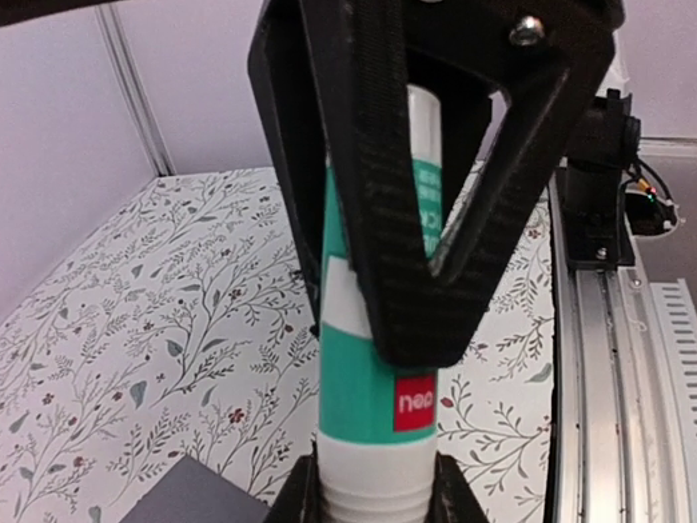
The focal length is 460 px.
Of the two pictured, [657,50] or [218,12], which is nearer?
[657,50]

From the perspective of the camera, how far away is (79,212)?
2.314 ft

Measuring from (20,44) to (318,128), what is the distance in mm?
767

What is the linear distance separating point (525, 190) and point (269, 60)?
6.1cm

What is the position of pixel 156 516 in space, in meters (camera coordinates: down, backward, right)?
(0.185, -0.276, -0.140)

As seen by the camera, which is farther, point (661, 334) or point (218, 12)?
point (218, 12)

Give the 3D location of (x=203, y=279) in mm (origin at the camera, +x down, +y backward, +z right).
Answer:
(22, -520, -171)

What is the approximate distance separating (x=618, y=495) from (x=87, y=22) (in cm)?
98.3

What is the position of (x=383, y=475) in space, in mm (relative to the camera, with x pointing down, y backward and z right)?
(38, -75, 6)

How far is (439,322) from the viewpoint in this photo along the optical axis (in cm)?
7.3

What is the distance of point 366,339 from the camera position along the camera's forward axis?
0.076 meters

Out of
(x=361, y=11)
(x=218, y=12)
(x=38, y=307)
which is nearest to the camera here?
(x=361, y=11)

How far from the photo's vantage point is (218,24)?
2.179 feet

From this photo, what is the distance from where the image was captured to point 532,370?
324 mm

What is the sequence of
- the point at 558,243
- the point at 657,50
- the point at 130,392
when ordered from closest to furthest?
1. the point at 130,392
2. the point at 558,243
3. the point at 657,50

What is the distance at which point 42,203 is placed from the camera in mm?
632

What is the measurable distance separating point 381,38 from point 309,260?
48 millimetres

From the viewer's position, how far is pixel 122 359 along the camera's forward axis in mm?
433

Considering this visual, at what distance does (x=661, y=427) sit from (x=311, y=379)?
0.273 m

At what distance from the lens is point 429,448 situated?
0.079 metres

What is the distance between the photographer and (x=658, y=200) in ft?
1.437

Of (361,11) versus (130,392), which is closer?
(361,11)

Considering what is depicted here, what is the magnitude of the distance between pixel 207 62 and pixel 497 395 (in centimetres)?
69.7
